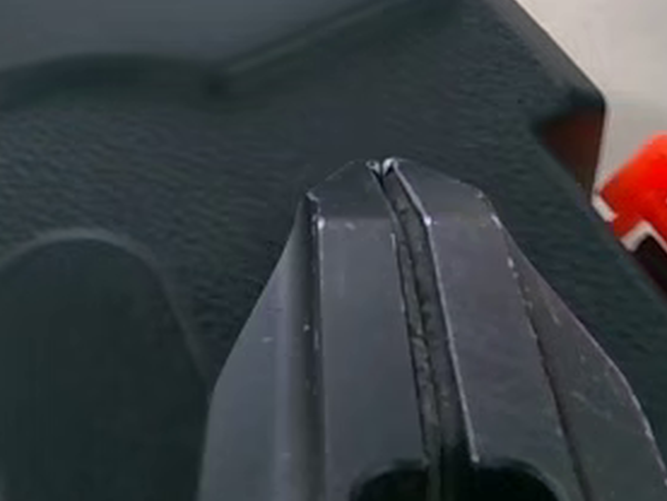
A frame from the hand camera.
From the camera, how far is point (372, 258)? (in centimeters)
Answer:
Looks like 7.3 cm.
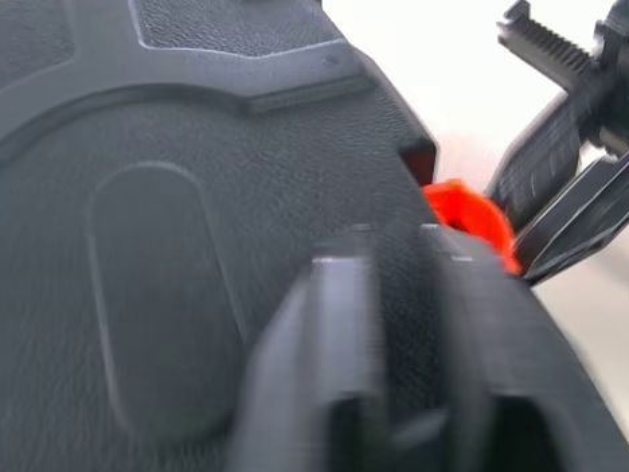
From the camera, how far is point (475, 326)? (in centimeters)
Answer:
Looks like 6.6 cm.
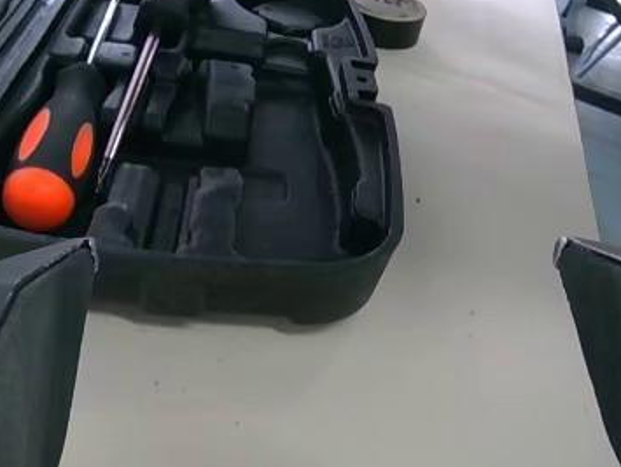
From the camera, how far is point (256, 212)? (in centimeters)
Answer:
Looks like 24.1 cm.
